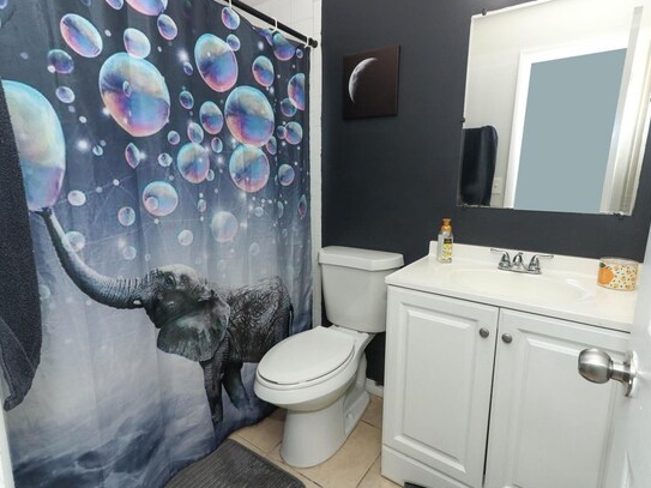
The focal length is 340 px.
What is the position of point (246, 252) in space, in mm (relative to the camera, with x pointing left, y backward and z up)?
(350, -1544, -38)

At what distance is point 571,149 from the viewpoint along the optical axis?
123 cm

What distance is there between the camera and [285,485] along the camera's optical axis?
136 centimetres

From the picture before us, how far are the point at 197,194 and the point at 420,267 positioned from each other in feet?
3.05

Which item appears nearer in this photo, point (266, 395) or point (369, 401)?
point (266, 395)

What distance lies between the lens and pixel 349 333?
64.6 inches

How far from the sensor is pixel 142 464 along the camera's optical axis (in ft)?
4.21

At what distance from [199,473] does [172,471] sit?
106mm

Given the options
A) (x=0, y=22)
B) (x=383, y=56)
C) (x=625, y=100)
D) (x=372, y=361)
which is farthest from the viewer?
(x=372, y=361)

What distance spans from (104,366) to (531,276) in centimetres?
155

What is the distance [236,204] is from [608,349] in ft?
4.49

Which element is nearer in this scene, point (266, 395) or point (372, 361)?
point (266, 395)

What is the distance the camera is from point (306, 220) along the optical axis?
1833 mm

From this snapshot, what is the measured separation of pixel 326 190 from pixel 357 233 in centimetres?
31

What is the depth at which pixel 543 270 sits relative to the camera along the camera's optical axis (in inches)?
51.4

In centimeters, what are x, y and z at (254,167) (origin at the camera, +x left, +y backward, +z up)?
(31, -153, 34)

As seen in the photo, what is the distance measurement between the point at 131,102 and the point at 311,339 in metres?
1.15

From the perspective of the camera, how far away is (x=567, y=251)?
4.15 ft

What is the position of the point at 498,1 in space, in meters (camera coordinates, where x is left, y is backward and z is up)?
(-0.69, -1.29, 0.96)

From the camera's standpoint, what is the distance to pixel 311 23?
179cm

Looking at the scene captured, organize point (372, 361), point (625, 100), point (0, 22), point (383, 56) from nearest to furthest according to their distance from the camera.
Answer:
point (0, 22), point (625, 100), point (383, 56), point (372, 361)

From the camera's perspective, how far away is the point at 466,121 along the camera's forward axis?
142 centimetres

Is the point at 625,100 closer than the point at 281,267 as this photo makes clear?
Yes
